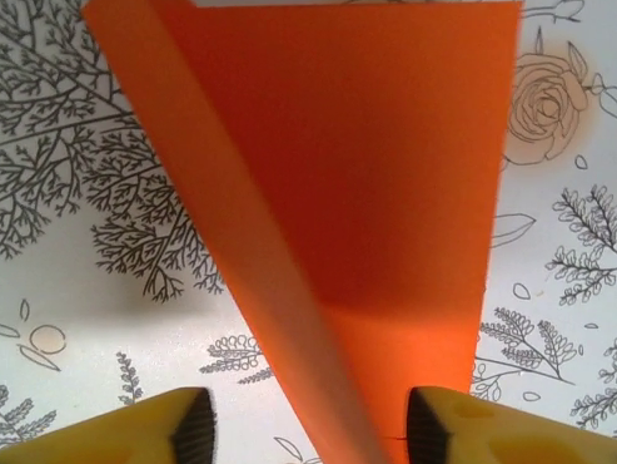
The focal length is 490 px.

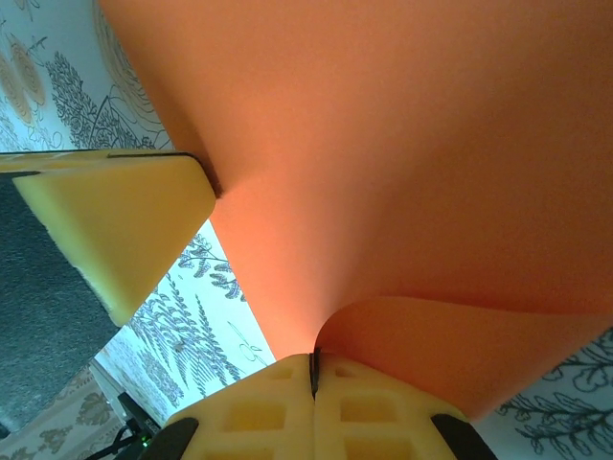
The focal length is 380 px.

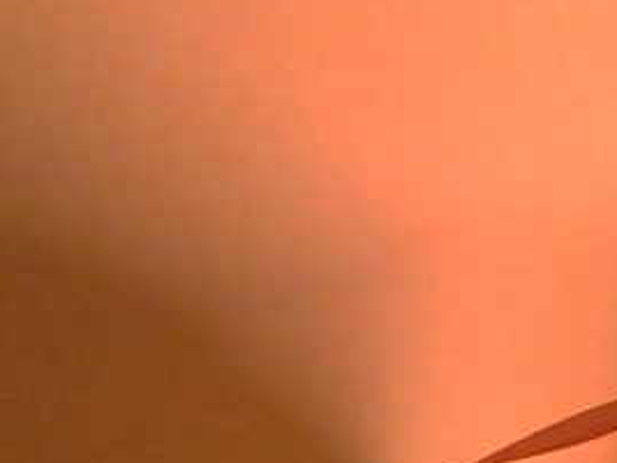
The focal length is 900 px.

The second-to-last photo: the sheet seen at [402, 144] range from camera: 2.3in
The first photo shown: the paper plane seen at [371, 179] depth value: 4.1in
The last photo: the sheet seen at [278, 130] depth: 2.8in
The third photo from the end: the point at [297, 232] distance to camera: 4.2in
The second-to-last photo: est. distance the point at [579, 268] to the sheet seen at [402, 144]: 1.2in
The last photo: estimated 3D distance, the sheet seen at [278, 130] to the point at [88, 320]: 0.8in
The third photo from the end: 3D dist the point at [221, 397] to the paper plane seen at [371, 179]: 2.6in
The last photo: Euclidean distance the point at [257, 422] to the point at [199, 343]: 0.4in
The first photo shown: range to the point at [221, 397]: 4.8in
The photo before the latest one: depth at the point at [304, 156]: 2.9in
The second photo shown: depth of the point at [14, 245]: 2.7in
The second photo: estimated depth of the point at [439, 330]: 2.7in
